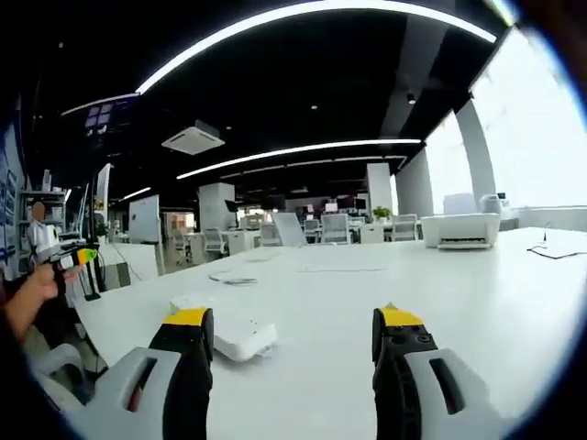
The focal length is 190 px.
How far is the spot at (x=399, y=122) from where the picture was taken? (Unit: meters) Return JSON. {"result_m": 3.007}
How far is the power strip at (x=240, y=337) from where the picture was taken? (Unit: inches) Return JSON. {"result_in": 7.1}
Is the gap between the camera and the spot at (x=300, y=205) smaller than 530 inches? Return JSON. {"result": true}
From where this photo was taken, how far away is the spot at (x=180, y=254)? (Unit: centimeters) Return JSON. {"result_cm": 471.7}
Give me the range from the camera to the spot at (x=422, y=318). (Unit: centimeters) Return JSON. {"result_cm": 22.0}
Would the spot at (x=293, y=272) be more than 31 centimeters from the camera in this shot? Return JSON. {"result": true}
